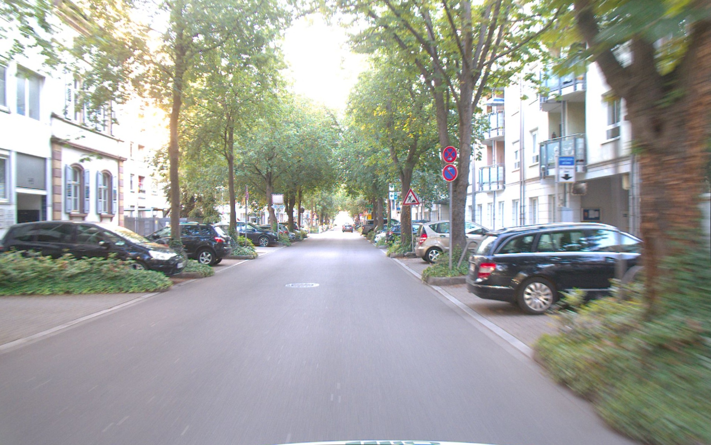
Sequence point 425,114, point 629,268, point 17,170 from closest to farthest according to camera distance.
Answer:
point 629,268
point 17,170
point 425,114

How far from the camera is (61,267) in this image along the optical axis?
1356 cm

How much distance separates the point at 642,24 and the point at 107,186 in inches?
1085

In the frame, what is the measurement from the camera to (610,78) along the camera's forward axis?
564 cm

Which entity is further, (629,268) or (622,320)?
(629,268)

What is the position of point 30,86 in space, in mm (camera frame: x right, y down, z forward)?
(-11951, -4557, 21597)

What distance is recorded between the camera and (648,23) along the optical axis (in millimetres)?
4293

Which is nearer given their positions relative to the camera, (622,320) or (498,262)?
(622,320)

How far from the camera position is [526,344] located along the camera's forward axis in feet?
24.3

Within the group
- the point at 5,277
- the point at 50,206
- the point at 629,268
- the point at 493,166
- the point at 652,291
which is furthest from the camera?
the point at 493,166

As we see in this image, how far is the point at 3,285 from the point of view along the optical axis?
42.3 ft

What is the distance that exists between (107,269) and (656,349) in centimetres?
1237

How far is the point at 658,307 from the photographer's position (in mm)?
5229

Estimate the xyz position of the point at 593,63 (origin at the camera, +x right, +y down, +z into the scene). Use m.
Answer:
(2.26, -1.44, 5.83)

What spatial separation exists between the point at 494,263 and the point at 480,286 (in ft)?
1.57

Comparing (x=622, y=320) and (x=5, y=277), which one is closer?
(x=622, y=320)

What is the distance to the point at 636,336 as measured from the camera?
470cm

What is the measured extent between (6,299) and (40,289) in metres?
0.92

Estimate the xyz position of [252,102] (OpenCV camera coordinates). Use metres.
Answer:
(-4.88, -4.95, 26.80)

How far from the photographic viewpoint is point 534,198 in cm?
2888

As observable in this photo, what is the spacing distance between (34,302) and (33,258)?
9.14 ft

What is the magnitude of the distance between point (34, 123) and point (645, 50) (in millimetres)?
21425

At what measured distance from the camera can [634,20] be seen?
4402 millimetres
